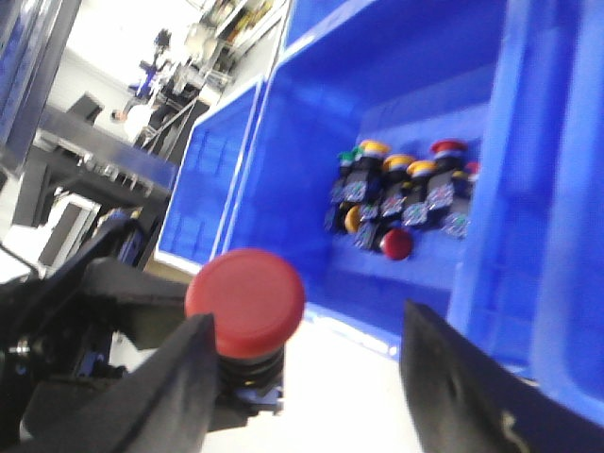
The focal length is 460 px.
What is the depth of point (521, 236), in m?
0.263
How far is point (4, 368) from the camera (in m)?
0.170
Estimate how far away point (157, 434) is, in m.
0.085
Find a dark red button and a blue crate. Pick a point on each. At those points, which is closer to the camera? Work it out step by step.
Dark red button: pixel (252, 290), depth ~ 13.6 cm
Blue crate: pixel (198, 214), depth ~ 107.0 cm
Comparison: 13.6 < 107.0
Closer: dark red button
